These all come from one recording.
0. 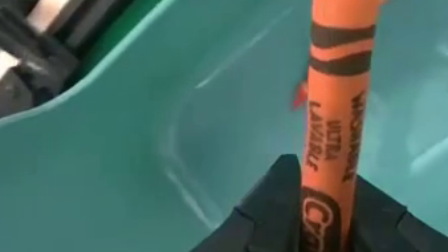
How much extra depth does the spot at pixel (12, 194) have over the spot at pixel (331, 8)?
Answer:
11.3 cm
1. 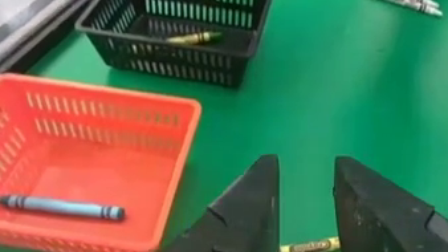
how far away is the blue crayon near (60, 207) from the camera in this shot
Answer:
31.2 cm
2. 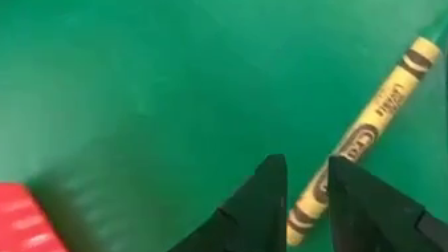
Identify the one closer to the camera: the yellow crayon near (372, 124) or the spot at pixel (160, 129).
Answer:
The yellow crayon near (372, 124)
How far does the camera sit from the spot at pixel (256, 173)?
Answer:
9.4 cm
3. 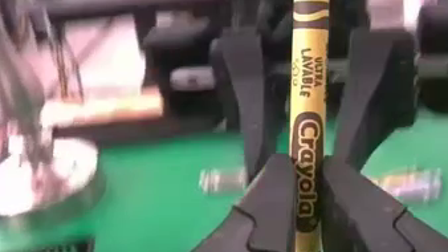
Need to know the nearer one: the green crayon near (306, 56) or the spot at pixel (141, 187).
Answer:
The green crayon near (306, 56)
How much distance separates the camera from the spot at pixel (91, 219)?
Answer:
50.3 cm
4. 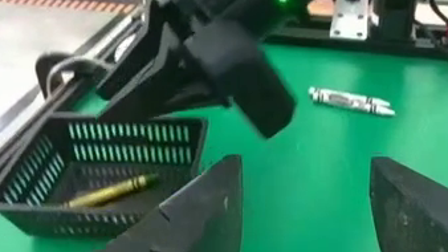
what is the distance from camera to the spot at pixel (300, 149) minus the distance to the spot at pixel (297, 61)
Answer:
-12.8 cm
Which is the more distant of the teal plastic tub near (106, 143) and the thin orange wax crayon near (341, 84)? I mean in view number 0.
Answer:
The teal plastic tub
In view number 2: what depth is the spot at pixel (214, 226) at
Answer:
7.0 cm
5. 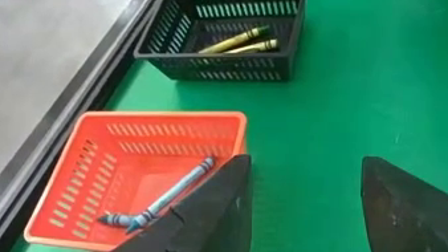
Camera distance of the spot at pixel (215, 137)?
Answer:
35.9 cm
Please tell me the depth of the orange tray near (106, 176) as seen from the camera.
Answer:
40.1 cm
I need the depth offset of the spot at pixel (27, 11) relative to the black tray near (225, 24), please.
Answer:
191.0 cm
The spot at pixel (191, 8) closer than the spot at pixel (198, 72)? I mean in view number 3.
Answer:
No
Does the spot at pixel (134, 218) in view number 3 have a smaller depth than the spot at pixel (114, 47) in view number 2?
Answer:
No
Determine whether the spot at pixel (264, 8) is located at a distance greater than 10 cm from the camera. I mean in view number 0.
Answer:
Yes
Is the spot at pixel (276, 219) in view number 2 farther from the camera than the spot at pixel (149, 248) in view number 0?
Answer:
No
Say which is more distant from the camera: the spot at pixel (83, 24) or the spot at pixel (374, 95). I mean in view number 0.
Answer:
The spot at pixel (83, 24)
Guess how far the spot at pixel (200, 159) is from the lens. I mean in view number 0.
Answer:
24.3 cm
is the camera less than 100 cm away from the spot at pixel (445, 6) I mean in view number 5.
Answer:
Yes
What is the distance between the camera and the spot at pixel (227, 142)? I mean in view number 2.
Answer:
14.9 cm
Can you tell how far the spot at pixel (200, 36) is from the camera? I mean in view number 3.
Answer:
24.0 cm
